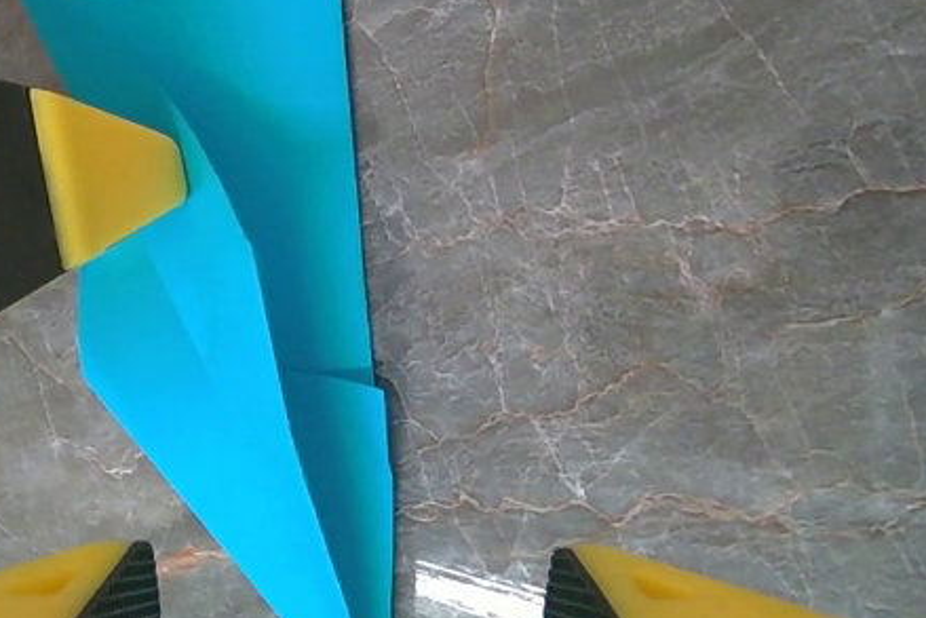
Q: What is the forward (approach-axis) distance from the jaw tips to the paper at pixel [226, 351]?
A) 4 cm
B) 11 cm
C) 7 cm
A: B
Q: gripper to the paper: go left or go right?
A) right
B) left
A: B
